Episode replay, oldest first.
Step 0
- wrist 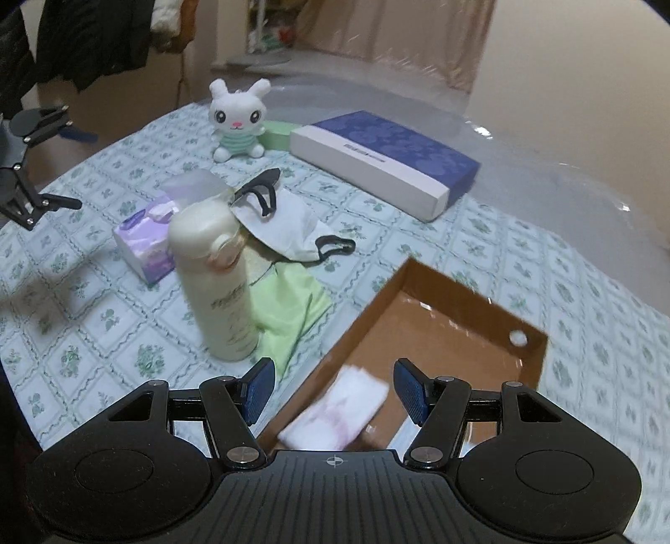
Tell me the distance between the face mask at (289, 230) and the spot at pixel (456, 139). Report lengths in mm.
725
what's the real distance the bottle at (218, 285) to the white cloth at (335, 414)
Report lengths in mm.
159
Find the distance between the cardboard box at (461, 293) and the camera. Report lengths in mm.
369
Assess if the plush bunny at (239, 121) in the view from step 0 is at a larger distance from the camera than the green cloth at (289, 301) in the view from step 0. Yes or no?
Yes
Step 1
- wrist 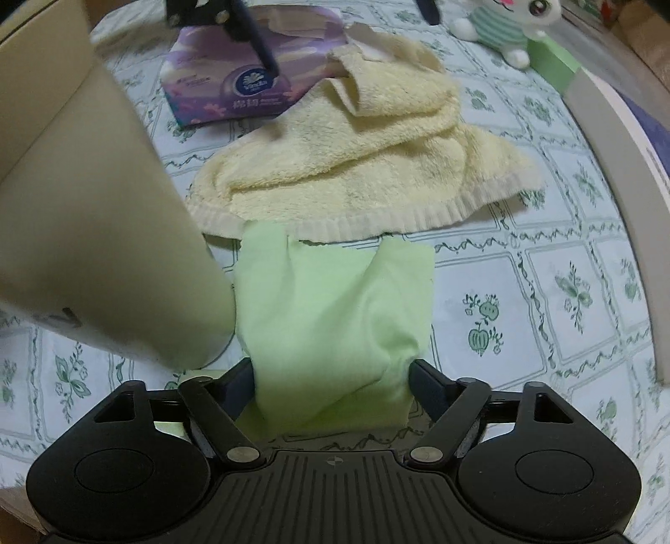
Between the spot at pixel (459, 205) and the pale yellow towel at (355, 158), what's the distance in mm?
70
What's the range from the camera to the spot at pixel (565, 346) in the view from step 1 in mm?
158
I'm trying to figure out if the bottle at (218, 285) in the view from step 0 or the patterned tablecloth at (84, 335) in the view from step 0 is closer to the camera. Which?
bottle
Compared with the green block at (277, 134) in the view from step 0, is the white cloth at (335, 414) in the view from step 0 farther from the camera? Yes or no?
No
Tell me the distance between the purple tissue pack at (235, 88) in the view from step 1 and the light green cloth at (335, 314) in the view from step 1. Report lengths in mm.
167
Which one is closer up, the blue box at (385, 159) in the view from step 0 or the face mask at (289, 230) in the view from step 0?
face mask
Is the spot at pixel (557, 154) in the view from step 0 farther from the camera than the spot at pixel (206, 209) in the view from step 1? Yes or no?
Yes
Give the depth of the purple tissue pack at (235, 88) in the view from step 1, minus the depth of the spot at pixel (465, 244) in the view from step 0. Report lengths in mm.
-336
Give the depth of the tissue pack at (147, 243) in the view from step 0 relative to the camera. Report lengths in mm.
360
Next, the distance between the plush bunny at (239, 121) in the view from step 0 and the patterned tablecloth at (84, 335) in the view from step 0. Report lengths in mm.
483
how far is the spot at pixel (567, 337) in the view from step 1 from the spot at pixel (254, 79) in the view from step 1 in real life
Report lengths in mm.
268
